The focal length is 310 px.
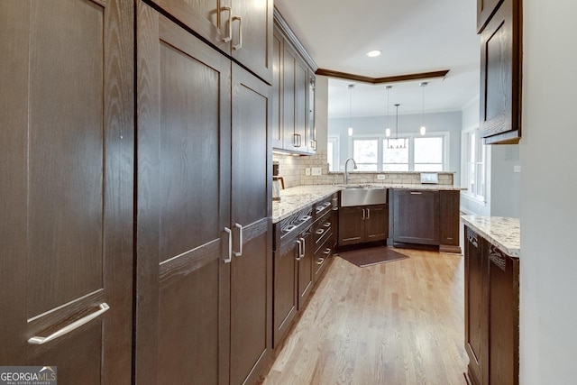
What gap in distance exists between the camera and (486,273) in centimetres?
141

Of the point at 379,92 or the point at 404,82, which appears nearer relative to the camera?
the point at 404,82

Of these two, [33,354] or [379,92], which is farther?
[379,92]

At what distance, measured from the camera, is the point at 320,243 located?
3.13 meters

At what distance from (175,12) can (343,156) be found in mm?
8319

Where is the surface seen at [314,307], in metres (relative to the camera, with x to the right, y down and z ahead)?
(0.22, 1.00, 2.64)

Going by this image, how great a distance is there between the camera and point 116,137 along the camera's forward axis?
0.73 metres

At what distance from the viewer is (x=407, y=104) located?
713 cm

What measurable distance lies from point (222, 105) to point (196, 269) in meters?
0.62

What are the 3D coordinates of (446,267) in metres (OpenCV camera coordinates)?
(1.94, 0.92, 3.76)

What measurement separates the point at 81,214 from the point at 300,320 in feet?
6.81

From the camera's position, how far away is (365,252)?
14.4 feet

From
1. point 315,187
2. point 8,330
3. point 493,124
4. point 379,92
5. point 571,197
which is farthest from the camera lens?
point 379,92

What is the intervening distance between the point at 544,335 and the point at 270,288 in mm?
1214

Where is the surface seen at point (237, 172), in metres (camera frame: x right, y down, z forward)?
(-0.22, -0.09, 1.32)

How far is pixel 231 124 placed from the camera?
1.26 m

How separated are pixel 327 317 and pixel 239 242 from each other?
150cm

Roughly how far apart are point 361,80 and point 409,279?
299cm

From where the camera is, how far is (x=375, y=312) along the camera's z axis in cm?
257

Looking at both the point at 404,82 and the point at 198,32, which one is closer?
the point at 198,32

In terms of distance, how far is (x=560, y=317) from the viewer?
870mm

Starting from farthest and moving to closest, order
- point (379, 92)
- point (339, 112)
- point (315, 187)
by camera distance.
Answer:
point (339, 112) → point (379, 92) → point (315, 187)

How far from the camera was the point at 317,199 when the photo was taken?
112 inches
